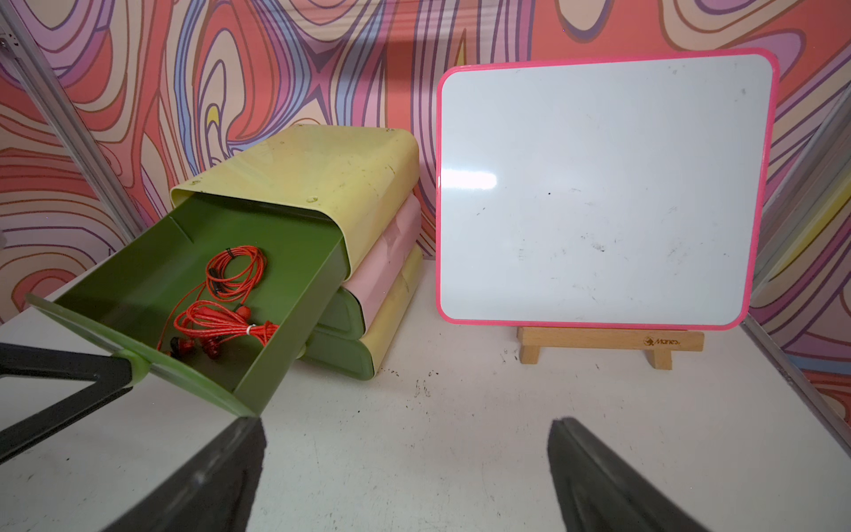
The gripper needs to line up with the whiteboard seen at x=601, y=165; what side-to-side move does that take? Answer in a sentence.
With respect to the gripper tips, the lateral displacement of the whiteboard is 21.3 cm right.

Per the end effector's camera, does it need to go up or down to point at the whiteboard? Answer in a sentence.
In my own camera frame, to point at the whiteboard I have to go up.

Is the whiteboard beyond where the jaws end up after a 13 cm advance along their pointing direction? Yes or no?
yes

